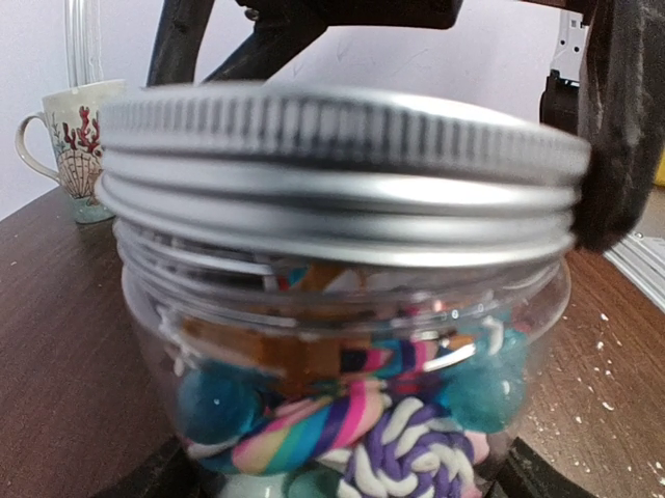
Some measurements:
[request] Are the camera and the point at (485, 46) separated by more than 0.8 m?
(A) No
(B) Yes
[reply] (A) No
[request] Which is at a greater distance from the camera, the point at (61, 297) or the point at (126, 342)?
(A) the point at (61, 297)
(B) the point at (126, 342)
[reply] (A) the point at (61, 297)
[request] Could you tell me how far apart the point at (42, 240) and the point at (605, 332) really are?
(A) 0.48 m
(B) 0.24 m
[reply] (A) 0.48 m
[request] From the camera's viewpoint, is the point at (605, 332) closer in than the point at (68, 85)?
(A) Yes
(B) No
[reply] (A) Yes
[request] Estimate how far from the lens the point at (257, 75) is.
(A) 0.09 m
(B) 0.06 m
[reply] (A) 0.09 m
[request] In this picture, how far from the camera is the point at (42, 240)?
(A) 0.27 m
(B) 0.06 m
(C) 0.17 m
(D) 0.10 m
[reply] (A) 0.27 m
